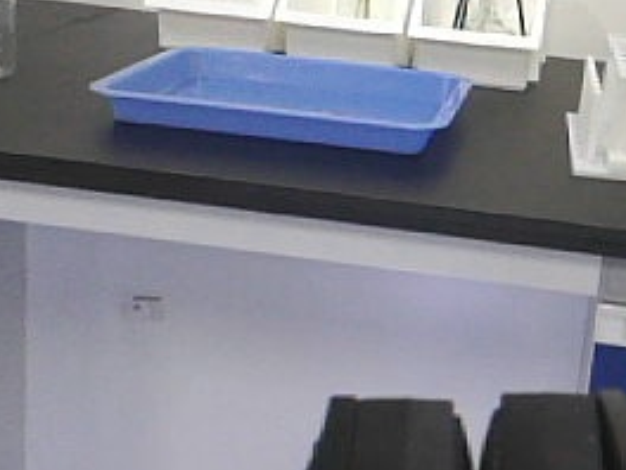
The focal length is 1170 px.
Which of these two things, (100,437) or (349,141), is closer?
(349,141)

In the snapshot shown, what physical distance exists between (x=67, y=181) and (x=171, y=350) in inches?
19.30

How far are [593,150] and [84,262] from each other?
26.42 inches

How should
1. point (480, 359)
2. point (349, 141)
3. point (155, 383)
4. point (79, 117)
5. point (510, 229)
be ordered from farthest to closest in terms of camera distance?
1. point (155, 383)
2. point (480, 359)
3. point (79, 117)
4. point (349, 141)
5. point (510, 229)

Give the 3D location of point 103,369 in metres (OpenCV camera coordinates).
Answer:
(-0.247, 0.160, 1.476)

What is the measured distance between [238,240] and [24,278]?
55.5 centimetres

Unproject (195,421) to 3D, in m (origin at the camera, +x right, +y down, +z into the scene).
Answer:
(-0.137, 0.223, 1.463)

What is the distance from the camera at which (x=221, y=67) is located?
4.246ft

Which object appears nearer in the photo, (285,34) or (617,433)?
(617,433)

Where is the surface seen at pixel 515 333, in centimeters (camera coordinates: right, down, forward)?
(22.9, 11.3, 132.6)

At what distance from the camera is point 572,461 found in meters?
0.102

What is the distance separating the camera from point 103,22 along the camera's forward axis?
1589mm

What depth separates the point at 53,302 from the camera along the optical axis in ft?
4.813

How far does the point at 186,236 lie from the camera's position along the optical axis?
988 millimetres

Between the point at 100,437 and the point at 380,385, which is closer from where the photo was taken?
the point at 380,385

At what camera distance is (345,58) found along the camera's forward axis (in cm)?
138.9

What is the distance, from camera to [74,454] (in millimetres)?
1520

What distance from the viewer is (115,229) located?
1002mm

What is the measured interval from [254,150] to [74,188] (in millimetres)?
152

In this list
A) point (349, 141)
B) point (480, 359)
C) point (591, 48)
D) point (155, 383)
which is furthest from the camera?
point (591, 48)

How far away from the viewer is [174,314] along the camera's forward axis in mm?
1431

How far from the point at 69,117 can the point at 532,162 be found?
42.2cm

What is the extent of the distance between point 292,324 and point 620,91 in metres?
0.542
